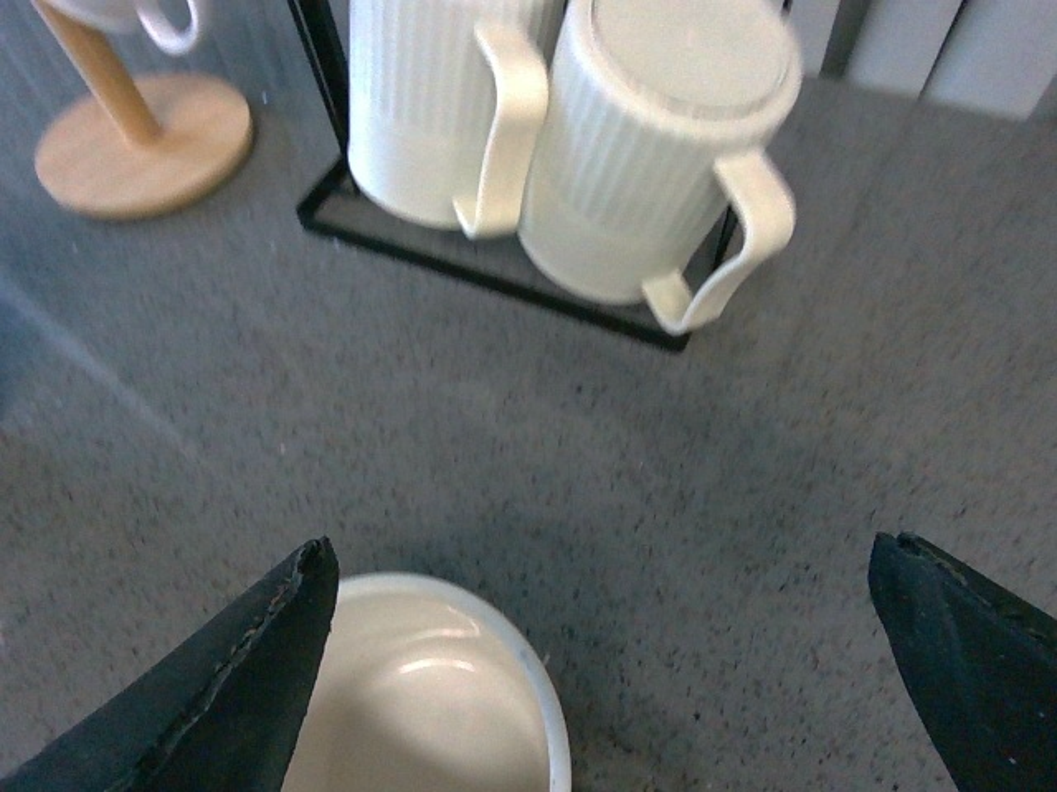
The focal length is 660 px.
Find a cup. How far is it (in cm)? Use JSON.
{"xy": [673, 91], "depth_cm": 18.7}
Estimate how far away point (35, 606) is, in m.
0.269
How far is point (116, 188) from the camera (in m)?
0.381
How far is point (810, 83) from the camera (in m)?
0.414
